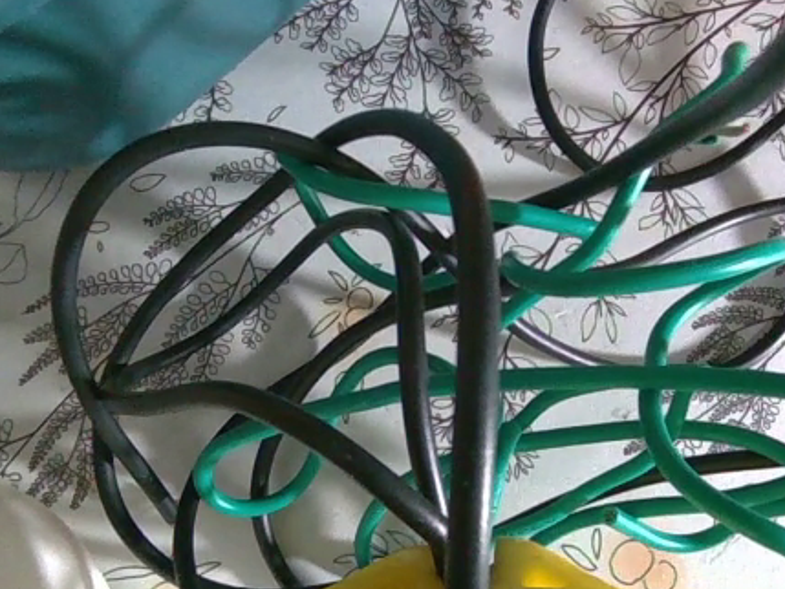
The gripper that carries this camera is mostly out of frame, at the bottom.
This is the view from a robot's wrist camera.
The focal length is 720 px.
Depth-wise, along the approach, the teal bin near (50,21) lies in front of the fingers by 34 mm.
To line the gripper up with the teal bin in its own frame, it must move 67 mm up.
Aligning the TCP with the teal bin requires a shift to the left.
